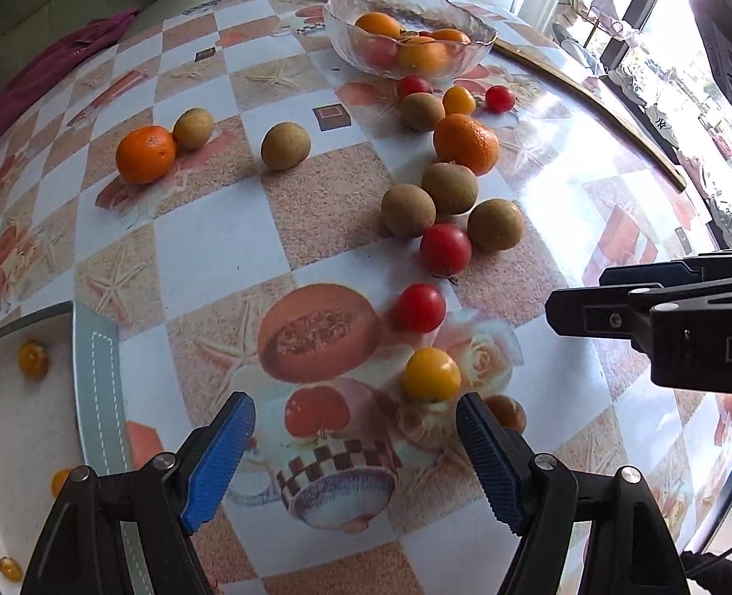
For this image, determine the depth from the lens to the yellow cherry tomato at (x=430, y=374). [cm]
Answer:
Approximately 11.2 cm
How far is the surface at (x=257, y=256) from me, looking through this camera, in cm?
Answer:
Approximately 14.3 cm
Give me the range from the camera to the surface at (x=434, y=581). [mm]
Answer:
Approximately 99 mm
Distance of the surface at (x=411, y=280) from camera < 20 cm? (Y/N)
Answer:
Y
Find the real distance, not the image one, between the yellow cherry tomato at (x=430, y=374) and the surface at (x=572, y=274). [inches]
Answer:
Approximately 4.2 in
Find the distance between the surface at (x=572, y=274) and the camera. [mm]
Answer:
Approximately 151 mm
